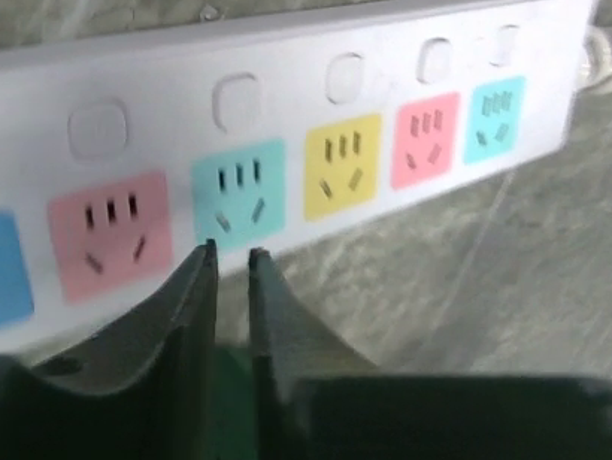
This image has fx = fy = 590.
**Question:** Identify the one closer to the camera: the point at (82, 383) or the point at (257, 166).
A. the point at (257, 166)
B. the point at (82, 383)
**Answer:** B

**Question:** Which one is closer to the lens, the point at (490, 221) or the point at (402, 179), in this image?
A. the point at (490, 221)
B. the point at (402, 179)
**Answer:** B

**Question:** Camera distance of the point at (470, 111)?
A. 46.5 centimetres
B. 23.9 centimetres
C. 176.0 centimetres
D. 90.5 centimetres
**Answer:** B

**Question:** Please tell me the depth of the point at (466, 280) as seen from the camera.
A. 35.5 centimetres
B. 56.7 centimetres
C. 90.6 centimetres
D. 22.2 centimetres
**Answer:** A

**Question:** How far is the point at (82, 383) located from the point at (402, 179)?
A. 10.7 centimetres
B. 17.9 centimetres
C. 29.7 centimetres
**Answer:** B

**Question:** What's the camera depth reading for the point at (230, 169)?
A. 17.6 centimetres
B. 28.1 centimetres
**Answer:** A

